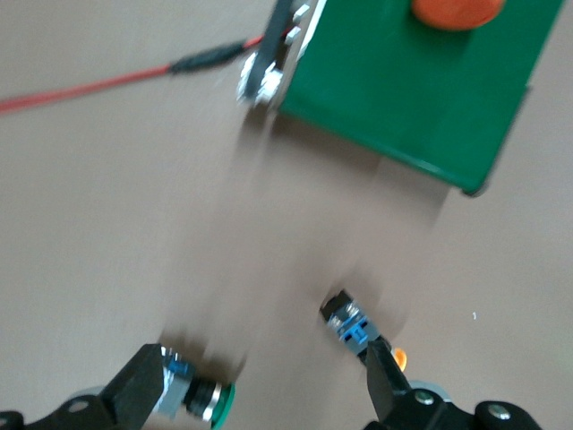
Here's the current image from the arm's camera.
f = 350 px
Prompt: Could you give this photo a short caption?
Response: Green box above two dark gripper fingers

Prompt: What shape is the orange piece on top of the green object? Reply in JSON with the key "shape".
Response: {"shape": "round"}

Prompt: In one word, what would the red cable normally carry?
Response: Electricity

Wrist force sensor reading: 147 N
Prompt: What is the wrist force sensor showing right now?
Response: The wrist force sensor is showing 147 N.

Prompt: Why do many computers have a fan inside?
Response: The fan moves air to carry heat away from parts such as the processor.

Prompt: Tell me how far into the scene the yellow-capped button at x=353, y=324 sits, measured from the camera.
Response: approximately 275 mm

